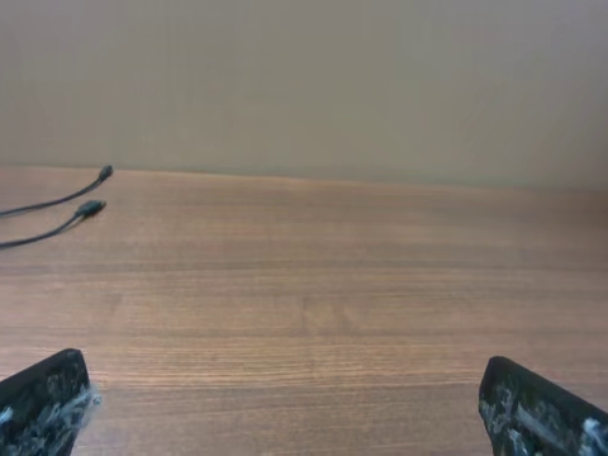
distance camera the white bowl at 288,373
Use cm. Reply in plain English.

The camera can't see the white bowl from here.

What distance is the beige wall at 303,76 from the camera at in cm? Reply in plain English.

Roughly 56.8 cm.

